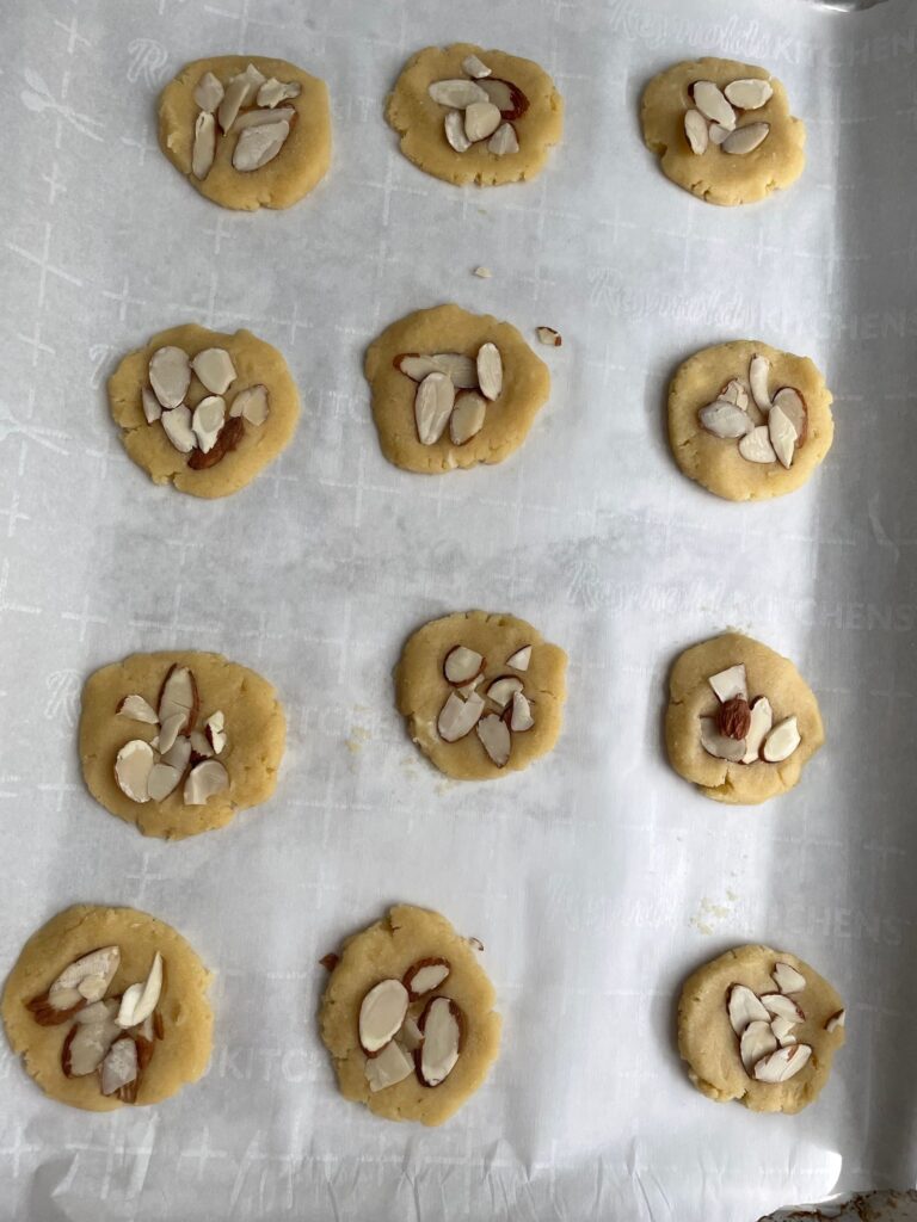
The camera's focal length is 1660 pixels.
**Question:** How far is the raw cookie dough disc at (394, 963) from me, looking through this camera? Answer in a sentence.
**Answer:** The raw cookie dough disc at (394, 963) lies at roughly 0.412 meters from the camera.

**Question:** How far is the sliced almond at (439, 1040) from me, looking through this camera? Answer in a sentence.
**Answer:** The sliced almond at (439, 1040) lies at roughly 0.409 meters from the camera.

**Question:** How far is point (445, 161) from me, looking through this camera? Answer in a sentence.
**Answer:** Point (445, 161) lies at roughly 0.440 meters from the camera.

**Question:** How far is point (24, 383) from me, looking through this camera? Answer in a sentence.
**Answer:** Point (24, 383) lies at roughly 0.414 meters from the camera.

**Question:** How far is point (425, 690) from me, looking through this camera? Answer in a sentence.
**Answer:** Point (425, 690) lies at roughly 0.422 meters from the camera.

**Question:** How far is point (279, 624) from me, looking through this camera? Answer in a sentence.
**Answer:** Point (279, 624) lies at roughly 0.424 meters from the camera.

